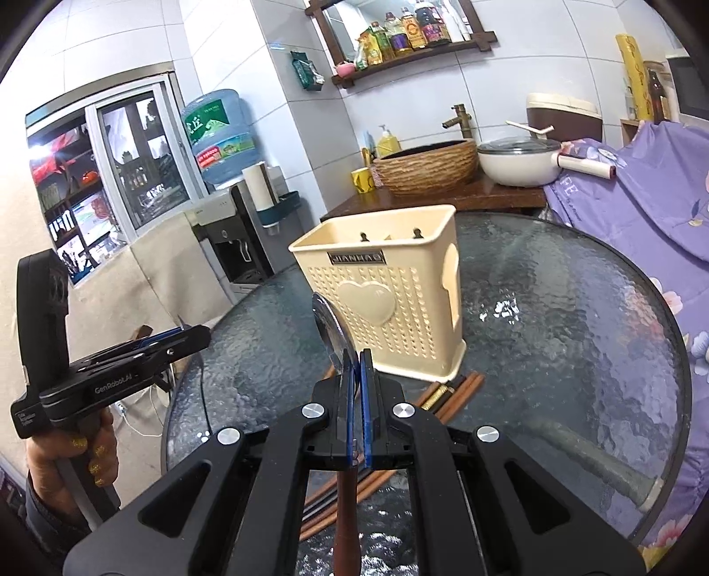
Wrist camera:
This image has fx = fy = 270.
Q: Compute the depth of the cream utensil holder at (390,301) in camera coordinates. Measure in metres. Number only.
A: 0.221
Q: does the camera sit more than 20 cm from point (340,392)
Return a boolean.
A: false
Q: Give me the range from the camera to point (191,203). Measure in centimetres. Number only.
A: 108.1
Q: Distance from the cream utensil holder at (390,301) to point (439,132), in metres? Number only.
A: 1.117
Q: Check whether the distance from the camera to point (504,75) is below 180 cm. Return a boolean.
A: true
